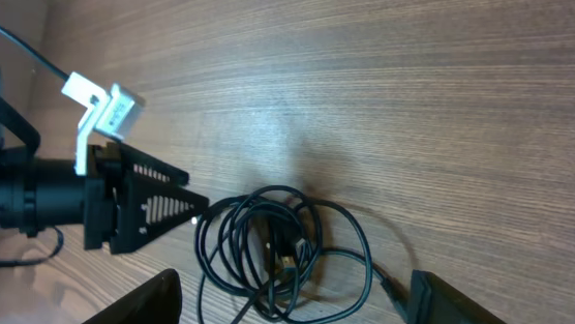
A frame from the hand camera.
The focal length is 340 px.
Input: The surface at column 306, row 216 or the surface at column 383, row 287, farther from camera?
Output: the surface at column 306, row 216
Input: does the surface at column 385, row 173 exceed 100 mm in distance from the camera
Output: yes
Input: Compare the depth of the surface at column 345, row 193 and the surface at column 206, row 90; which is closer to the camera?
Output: the surface at column 345, row 193
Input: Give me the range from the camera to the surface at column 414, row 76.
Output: 323 mm
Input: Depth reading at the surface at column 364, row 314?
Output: 316 mm
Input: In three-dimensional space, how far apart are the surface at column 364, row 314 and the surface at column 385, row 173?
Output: 137 mm
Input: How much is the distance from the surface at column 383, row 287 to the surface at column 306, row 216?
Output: 106 mm
